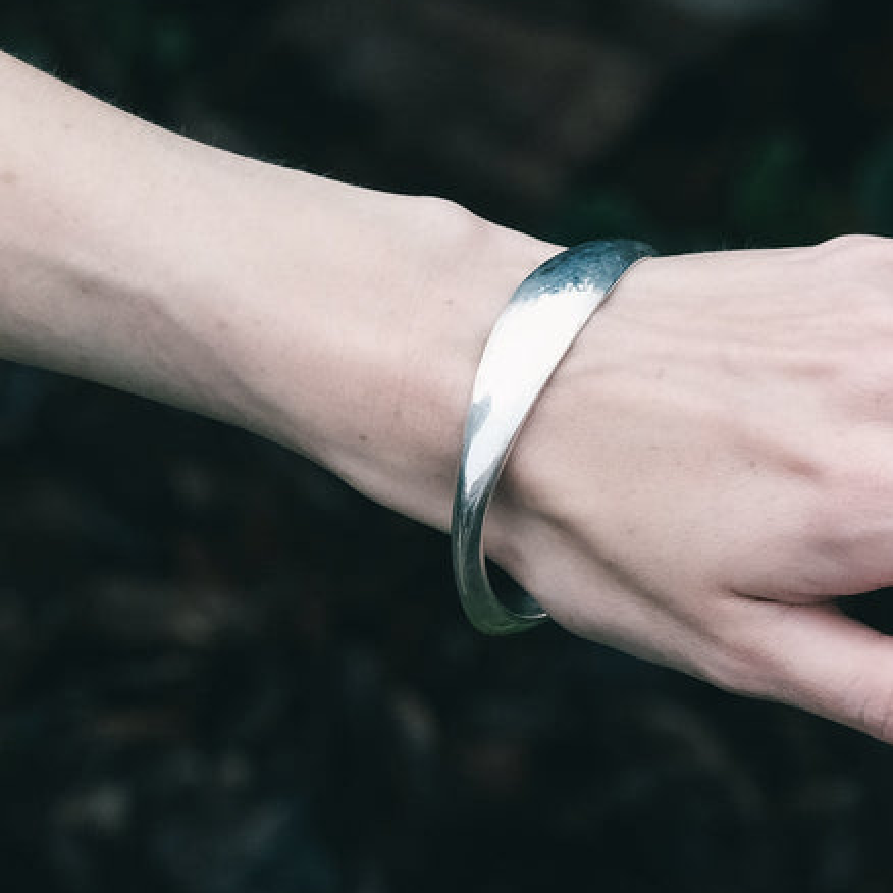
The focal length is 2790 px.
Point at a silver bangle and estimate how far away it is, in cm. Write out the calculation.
Position in the image: (510, 406)
Opposite edges: (467, 618), (571, 247)
Apparent size = sqrt((571 - 467)^2 + (618 - 247)^2) = 385 px
Real size ≈ 6.8 cm
Depth = focal length * real size / apparent size = 2790 * 6.8 / 385 = 49.3 cm
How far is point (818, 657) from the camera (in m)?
0.48
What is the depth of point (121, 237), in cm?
51.1
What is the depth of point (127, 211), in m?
0.51
